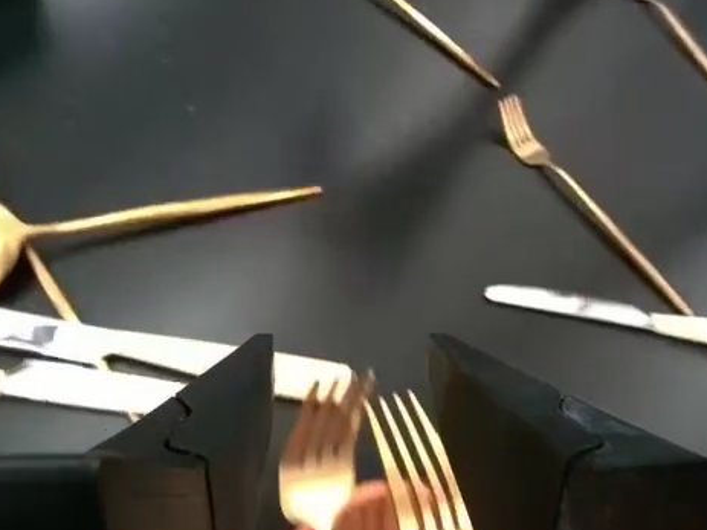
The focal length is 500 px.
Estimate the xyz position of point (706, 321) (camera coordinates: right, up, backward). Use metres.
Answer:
(0.220, -0.036, -0.329)

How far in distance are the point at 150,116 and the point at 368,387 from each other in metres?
0.200

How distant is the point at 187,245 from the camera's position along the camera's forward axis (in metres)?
0.256

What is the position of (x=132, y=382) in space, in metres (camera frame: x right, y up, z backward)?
(-0.100, -0.053, -0.213)

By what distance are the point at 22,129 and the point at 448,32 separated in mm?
313

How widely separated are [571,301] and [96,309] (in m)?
0.269

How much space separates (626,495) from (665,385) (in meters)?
0.300

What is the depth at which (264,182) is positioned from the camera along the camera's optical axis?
0.288 meters

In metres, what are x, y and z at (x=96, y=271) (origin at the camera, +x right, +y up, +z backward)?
(-0.128, -0.003, -0.235)

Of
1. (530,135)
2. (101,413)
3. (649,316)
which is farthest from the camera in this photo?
(530,135)

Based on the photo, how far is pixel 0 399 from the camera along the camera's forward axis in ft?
0.643

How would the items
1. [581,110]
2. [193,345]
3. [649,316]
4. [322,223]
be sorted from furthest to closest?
[581,110] > [649,316] > [322,223] > [193,345]

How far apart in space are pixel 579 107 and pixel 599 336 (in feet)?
0.635

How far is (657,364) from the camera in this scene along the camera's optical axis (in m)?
0.311

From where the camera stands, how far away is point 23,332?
204 millimetres

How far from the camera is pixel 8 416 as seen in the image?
19.4 centimetres

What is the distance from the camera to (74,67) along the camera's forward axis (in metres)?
0.284

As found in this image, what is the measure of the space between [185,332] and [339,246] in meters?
0.098

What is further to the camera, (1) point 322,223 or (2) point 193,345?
(1) point 322,223

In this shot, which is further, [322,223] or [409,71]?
[409,71]

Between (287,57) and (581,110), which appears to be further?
(581,110)

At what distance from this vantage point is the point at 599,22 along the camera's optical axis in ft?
1.532

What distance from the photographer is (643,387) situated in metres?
0.300
